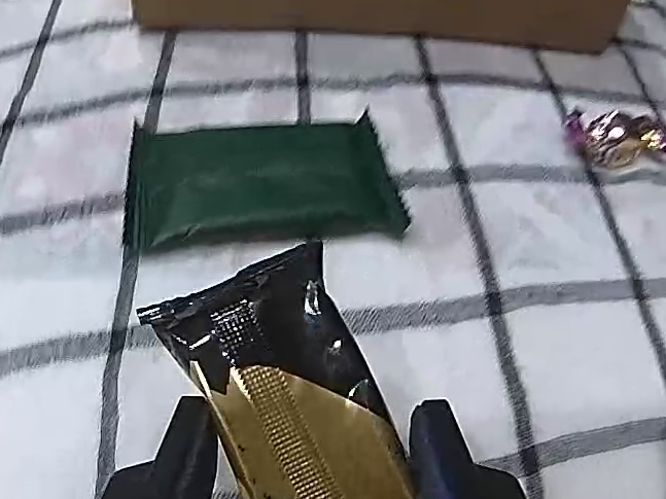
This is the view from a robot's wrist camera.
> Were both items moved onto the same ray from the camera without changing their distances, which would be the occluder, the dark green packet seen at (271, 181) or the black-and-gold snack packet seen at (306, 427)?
the black-and-gold snack packet
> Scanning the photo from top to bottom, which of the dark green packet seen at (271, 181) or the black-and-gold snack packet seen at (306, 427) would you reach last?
the black-and-gold snack packet
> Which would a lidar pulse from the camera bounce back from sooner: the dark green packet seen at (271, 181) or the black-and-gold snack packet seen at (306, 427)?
the black-and-gold snack packet
